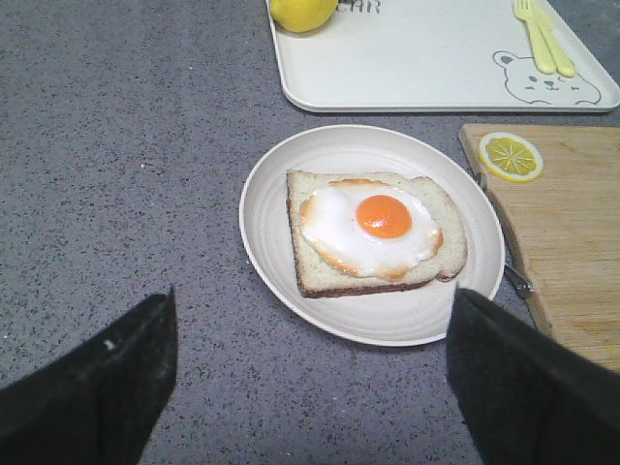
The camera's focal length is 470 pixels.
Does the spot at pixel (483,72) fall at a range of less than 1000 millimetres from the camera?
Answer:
yes
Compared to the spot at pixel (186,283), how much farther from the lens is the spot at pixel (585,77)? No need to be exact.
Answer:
223 millimetres
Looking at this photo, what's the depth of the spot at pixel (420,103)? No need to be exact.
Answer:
479 millimetres
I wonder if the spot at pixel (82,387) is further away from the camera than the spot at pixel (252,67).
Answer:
no
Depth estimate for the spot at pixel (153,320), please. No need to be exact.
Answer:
90 millimetres
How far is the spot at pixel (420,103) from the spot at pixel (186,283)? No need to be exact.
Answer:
295 millimetres
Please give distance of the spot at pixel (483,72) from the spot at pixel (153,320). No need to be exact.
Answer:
522 millimetres
